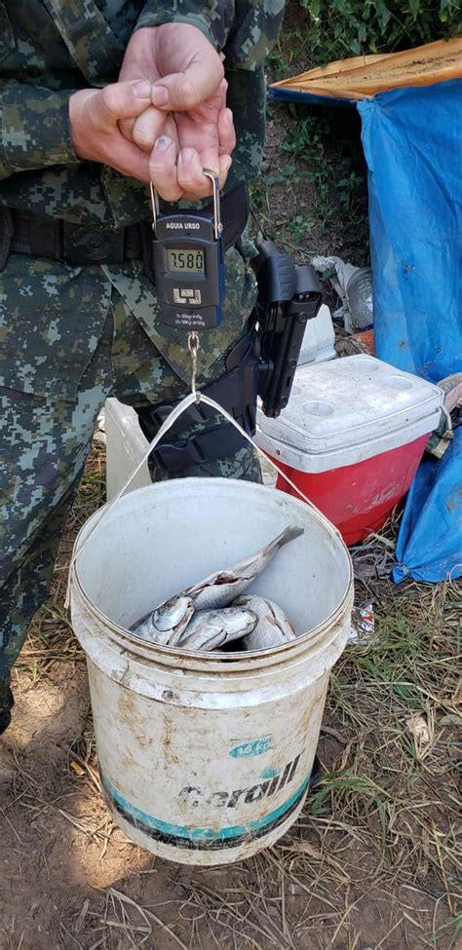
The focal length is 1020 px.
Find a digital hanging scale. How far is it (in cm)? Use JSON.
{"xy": [190, 264], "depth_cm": 96.8}
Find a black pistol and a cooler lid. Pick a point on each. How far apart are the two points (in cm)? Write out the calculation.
Black pistol: at (281, 320), depth ≈ 125.9 cm
Cooler lid: at (350, 404), depth ≈ 164.0 cm
Offset across the image ≈ 15.2 cm
Depth offset = 164.0 − 125.9 = 38.1 cm
Straight-line distance = √(offset across the image² + depth offset²) = √(15.2² + 38.1²) = 41.0 cm
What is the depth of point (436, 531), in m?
1.719
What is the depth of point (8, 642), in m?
1.190
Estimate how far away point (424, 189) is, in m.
1.983
